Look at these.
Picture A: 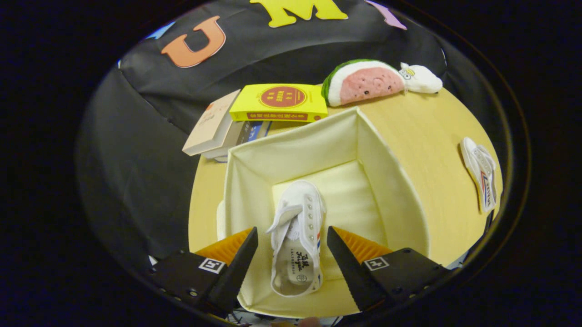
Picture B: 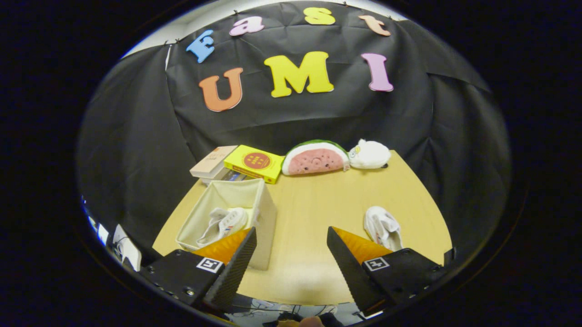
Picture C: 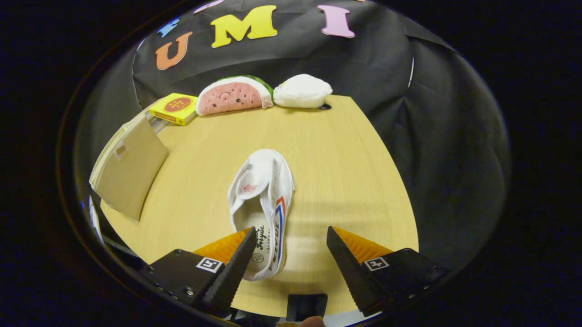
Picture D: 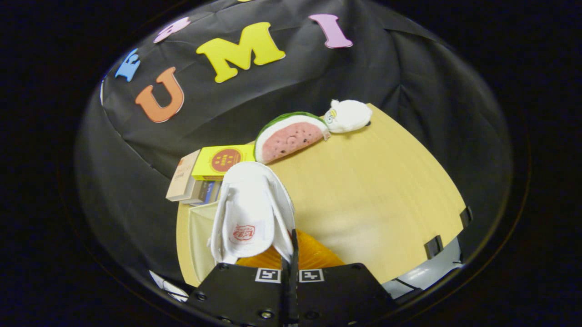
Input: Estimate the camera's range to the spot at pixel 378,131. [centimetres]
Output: 55.0 cm
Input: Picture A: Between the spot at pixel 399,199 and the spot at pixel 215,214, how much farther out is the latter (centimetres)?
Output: 21.1 cm
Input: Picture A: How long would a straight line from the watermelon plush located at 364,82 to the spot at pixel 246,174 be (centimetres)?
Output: 40.1 cm
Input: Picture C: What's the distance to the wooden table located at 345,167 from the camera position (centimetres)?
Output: 27.7 cm
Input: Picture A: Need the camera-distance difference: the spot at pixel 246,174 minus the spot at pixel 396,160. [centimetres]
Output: 11.9 cm
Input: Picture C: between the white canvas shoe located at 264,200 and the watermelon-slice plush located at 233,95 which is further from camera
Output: the watermelon-slice plush
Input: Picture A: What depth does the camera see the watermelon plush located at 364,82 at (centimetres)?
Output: 30.8 cm
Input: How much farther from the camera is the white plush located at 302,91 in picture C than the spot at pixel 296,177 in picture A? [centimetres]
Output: 9.0 cm
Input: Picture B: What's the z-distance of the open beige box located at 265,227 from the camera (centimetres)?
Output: 34.3 cm
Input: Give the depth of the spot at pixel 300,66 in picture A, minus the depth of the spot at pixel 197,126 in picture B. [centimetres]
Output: -35.9 cm
